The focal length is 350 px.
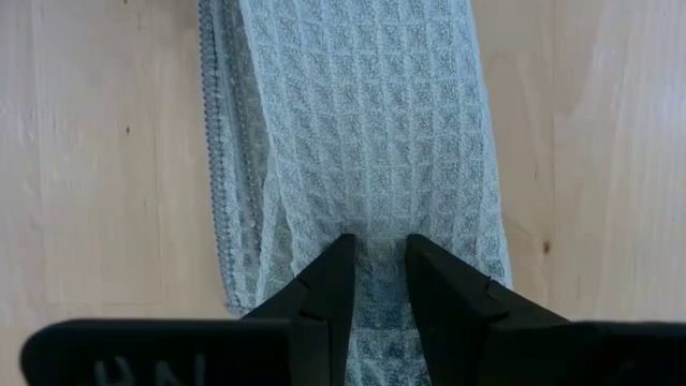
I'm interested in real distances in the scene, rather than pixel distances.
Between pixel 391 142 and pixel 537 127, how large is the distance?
5.9 centimetres

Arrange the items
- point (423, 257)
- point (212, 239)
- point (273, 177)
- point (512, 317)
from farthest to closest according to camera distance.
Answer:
point (212, 239) > point (273, 177) > point (423, 257) > point (512, 317)

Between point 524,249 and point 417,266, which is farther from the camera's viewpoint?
point 524,249

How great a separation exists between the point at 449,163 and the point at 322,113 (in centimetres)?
4.0

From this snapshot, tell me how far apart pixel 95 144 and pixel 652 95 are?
204 mm

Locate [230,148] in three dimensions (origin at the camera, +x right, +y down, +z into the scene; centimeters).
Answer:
(-3.7, -1.5, 11.4)

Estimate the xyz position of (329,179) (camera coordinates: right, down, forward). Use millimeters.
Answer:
(-4, -4, 104)

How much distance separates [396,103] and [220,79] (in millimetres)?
57

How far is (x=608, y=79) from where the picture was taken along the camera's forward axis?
120mm

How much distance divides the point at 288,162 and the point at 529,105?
8.7 cm

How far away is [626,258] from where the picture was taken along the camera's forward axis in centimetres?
12.0

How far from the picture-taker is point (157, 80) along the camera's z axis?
5.20 inches

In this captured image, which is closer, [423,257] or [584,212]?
[423,257]

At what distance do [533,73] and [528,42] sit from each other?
0.037ft

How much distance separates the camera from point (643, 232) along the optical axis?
119mm

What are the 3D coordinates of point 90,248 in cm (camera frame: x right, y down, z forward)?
(-9.8, 2.1, 13.4)

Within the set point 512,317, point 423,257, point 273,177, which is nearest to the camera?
point 512,317

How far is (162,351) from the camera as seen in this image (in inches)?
1.38

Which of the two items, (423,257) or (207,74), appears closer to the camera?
(423,257)

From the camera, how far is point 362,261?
0.105 meters

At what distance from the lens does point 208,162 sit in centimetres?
12.7

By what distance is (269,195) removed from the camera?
4.39 inches

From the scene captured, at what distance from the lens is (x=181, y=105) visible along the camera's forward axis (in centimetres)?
13.1
